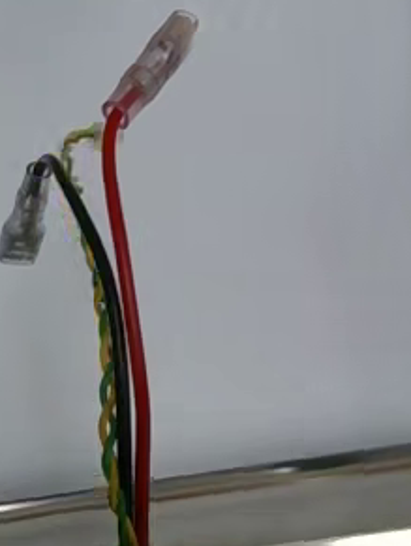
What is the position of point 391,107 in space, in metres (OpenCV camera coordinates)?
(0.057, -0.051, 0.233)

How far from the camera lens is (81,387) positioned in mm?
242

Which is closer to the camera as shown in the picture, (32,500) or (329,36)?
(329,36)

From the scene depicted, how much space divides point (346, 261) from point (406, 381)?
0.045 m

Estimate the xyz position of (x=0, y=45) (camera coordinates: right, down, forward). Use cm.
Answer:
(-6.3, -7.0, 22.2)

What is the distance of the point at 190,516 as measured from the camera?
0.240m

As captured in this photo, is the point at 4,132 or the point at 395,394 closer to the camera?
the point at 4,132

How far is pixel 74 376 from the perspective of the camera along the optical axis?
9.52 inches

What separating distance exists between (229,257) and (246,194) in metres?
0.021

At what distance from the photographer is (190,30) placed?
223 millimetres

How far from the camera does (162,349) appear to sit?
243 mm

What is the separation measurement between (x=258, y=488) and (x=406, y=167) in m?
0.113

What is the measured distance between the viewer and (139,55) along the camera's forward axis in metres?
0.225

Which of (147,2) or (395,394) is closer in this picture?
(147,2)

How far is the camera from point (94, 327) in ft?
0.783

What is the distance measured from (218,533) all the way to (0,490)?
0.076 m

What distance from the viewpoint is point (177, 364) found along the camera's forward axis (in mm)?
244

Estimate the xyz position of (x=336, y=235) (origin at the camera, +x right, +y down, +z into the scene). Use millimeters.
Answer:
(41, -12, 239)

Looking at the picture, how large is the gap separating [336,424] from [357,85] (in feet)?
0.359

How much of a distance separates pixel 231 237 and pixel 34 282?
0.065m

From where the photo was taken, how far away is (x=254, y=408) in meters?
0.248
